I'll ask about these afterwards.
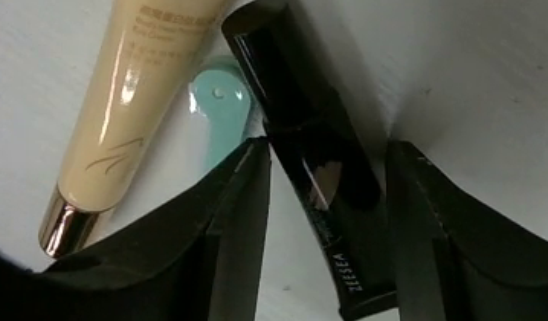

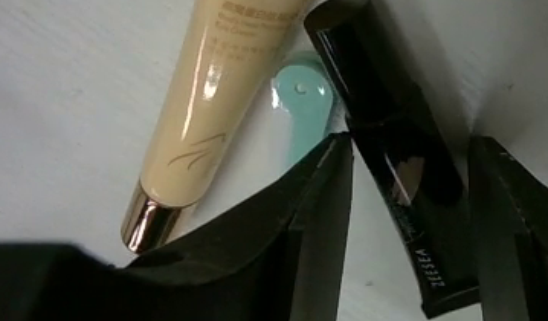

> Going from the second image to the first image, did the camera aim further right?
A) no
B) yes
B)
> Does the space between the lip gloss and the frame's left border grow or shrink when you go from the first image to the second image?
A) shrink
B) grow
B)
